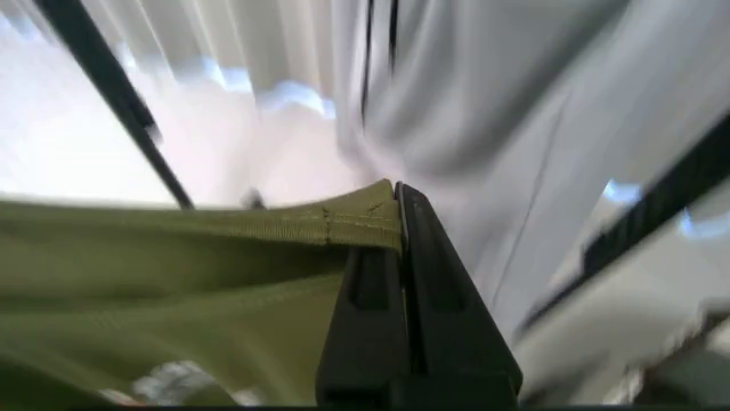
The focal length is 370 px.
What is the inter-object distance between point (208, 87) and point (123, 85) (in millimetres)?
874

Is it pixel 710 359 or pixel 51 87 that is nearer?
pixel 710 359

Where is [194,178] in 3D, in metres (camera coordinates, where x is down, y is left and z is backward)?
(-0.072, 0.509, -1.120)

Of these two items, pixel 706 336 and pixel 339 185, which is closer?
pixel 706 336

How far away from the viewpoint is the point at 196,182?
3.656ft

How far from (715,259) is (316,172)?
113.5 cm

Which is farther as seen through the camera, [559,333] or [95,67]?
[559,333]

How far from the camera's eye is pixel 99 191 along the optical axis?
1.09 meters

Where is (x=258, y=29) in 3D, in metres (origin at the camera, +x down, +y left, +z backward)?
(-0.530, 0.314, -1.119)

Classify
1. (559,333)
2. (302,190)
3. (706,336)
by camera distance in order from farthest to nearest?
(302,190), (559,333), (706,336)

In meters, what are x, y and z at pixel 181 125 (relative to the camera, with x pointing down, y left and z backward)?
(-0.264, 0.613, -1.251)

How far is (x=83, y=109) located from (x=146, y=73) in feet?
0.83

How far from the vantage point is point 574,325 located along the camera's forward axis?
868 millimetres

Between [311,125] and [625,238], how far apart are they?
100.3cm

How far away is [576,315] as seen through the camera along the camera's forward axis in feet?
2.90

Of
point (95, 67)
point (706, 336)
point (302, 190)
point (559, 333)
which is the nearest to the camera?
point (706, 336)

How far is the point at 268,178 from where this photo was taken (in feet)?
3.65

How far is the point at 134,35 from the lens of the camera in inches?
52.06

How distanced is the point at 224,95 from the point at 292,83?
0.847 ft

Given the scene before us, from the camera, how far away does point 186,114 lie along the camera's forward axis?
1.28 metres

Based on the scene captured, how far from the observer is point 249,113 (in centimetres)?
128.0

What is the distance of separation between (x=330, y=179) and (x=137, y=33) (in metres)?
0.91

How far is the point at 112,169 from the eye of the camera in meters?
1.14
